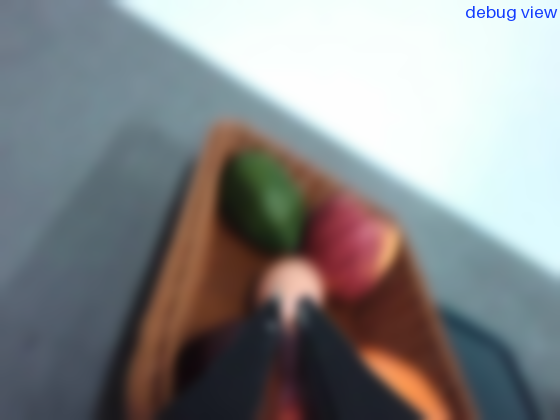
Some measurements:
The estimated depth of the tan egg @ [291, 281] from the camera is 31.4 cm.
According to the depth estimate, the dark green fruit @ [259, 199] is 36.3 cm from the camera.
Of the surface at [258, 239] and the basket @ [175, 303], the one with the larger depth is the surface at [258, 239].
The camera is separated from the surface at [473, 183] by 82.1 cm.
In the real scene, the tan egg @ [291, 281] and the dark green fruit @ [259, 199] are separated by 7.5 cm, point to point.
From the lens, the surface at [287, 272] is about 32.2 cm away.
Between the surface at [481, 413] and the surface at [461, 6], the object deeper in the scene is the surface at [461, 6].
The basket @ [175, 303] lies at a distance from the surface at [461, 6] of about 62.0 cm.
